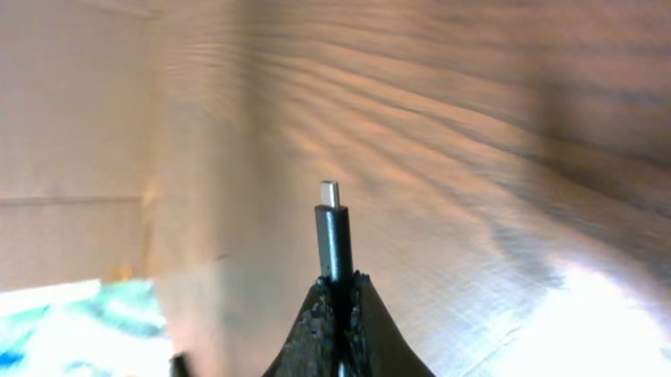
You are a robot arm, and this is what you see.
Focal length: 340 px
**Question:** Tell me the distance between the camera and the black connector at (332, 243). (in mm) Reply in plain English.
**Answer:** Around 89 millimetres.

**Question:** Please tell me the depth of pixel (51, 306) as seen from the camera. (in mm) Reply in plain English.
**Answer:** 746 millimetres from the camera.

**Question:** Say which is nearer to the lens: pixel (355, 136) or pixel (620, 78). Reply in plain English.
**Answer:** Pixel (620, 78), it seems.

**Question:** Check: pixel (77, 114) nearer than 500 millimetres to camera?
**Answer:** nope

